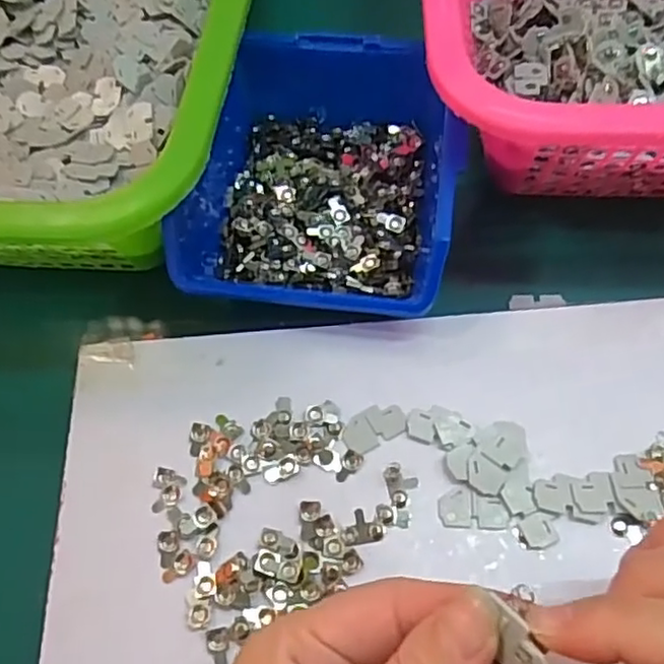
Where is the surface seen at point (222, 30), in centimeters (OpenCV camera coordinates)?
(-4.7, -13.0, 29.0)

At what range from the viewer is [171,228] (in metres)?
0.286

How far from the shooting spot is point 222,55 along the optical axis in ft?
0.936

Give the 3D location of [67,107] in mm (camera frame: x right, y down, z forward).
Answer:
(-149, -127, 378)

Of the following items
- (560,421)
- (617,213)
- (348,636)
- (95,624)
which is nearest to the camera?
(348,636)

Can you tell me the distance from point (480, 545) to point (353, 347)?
0.097m

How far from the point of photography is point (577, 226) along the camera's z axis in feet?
1.144

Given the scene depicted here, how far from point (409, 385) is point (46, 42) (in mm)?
305

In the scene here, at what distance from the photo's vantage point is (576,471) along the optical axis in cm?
26.6

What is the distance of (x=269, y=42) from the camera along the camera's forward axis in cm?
35.9

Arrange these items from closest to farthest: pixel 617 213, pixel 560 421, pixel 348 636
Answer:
1. pixel 348 636
2. pixel 560 421
3. pixel 617 213

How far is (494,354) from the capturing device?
0.293 m

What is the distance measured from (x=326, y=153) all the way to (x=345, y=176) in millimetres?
18

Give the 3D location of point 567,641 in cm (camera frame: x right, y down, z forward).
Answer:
(5.6, 7.4, 16.0)

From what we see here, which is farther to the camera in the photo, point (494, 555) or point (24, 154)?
point (24, 154)

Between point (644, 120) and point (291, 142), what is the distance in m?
0.172

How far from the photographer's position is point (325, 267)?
32.0 centimetres

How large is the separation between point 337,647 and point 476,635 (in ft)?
0.129

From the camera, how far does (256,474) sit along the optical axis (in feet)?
0.896

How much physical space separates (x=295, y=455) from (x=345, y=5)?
440 millimetres

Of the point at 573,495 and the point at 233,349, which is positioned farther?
the point at 233,349

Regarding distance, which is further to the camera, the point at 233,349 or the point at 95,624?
the point at 233,349

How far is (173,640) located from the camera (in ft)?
0.808
